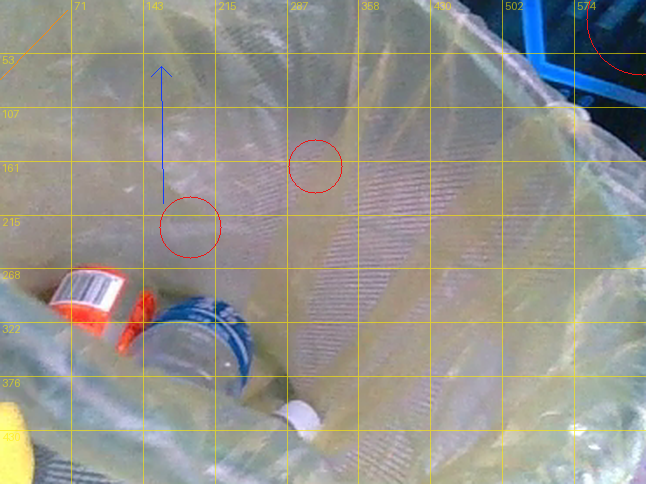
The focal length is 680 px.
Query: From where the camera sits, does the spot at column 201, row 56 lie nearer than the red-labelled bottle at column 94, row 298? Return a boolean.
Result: True
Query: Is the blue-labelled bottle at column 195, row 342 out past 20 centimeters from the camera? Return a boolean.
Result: True
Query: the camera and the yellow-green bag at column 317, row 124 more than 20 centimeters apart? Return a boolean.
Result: True
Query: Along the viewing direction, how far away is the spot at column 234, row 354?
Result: 39.2 centimeters
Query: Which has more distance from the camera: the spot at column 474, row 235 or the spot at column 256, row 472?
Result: The spot at column 474, row 235
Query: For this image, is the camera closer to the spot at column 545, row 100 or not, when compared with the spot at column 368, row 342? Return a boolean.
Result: True
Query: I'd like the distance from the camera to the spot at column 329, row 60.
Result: 34.4 centimeters
